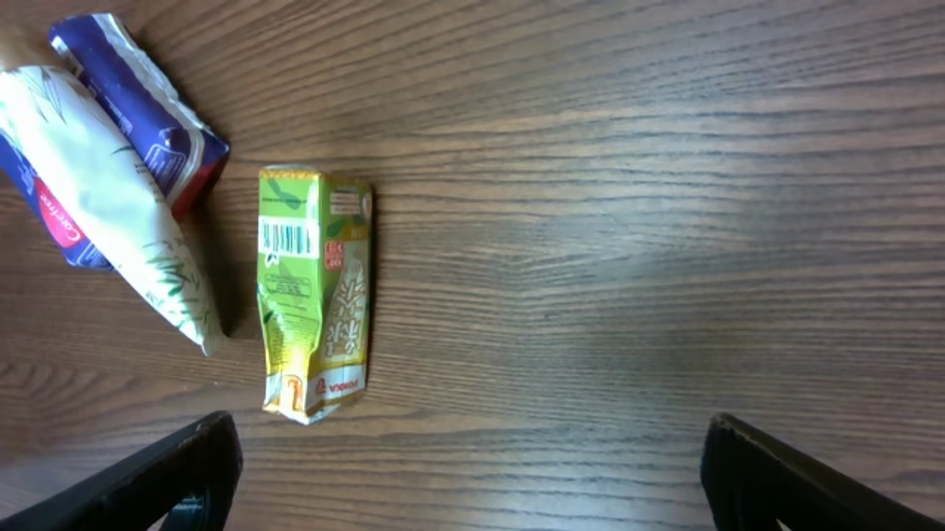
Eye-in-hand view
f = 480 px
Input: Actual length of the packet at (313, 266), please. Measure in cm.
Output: Estimated 13.5 centimetres.
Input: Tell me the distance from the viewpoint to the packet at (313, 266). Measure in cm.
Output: Depth: 24.2 centimetres.
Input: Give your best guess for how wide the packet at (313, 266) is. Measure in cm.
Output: 5.9 centimetres, roughly.
